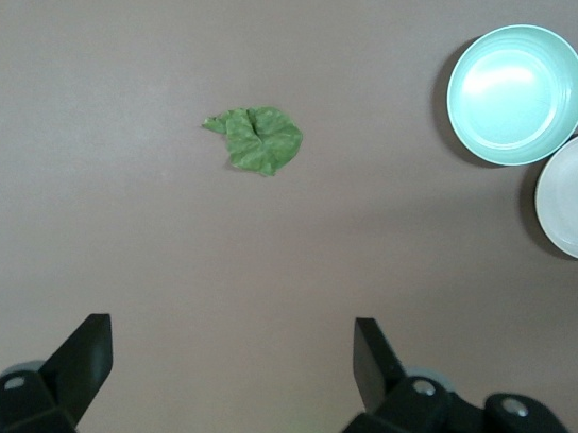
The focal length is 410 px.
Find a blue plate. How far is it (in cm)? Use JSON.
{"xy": [516, 92], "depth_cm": 60.3}
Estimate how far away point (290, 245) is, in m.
0.640
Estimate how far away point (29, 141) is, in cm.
62.6
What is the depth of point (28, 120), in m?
0.622
